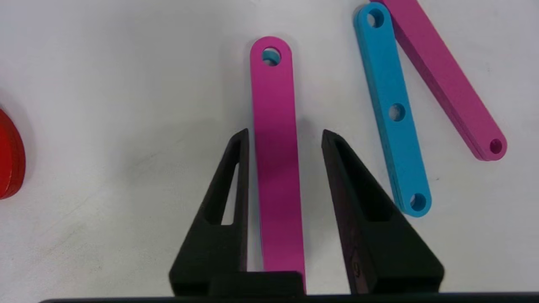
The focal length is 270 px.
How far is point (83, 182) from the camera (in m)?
0.121
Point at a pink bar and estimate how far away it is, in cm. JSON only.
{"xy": [272, 78], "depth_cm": 12.8}
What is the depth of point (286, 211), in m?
0.128
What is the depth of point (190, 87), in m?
0.131
